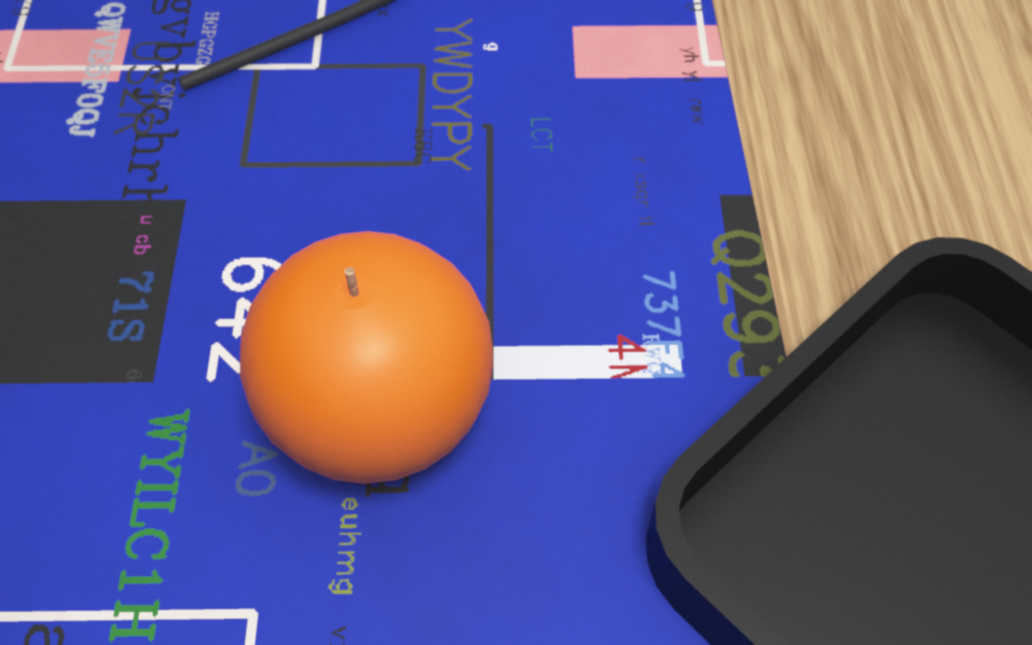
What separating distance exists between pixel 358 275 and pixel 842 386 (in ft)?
0.513

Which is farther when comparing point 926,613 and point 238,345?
point 238,345

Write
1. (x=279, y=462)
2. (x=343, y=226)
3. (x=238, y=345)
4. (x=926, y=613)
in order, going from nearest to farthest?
(x=926, y=613)
(x=279, y=462)
(x=238, y=345)
(x=343, y=226)

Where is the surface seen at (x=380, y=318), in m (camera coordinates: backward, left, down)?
(-0.290, 0.035, -0.001)

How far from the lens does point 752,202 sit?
1.289 feet

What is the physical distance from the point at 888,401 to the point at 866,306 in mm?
32

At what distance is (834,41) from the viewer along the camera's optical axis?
43.4cm

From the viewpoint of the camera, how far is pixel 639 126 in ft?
1.350

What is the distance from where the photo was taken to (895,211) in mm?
390

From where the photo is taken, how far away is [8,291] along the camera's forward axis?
1.221ft

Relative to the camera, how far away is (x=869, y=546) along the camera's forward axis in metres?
0.322

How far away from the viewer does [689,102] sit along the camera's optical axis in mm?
418

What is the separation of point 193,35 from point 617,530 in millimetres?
256

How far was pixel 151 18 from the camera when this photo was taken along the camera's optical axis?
17.35 inches

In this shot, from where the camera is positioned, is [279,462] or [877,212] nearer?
[279,462]

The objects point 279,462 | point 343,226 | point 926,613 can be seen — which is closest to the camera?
point 926,613

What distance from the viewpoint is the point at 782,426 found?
343 mm

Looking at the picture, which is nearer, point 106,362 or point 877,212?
point 106,362

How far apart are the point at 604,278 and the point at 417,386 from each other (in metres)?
0.106

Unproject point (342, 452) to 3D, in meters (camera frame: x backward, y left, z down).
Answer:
(-0.296, 0.046, 0.034)

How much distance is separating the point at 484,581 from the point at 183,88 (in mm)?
223

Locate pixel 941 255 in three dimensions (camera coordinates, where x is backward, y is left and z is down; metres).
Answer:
(-0.350, -0.133, -0.021)

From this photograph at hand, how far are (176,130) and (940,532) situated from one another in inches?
11.50
